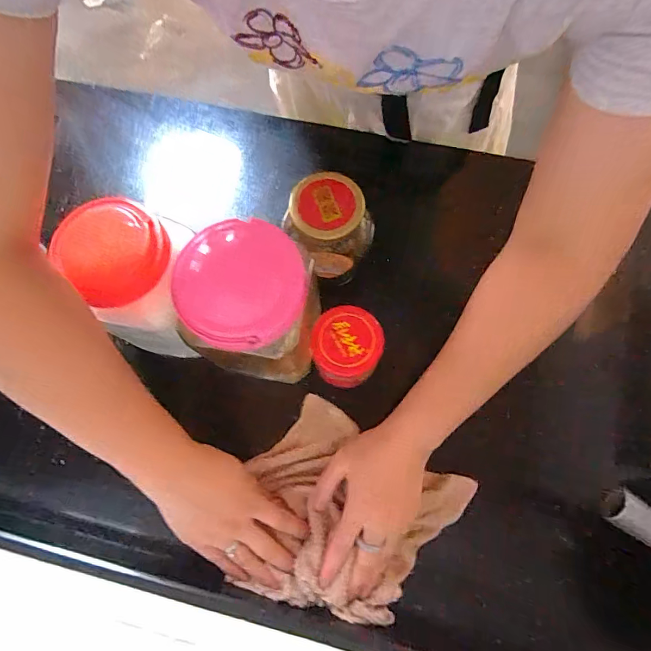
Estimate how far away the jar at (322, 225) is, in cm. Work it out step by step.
Edges: (328, 171), (328, 279)
Actual size: about 11.0 cm
Size in pixels = 279 - 171 = 108 px
Focal length: about 420 px
Distance from the camera = focal length * actual size / size in pixels = 420 * 11.0 / 108 = 42.8 cm
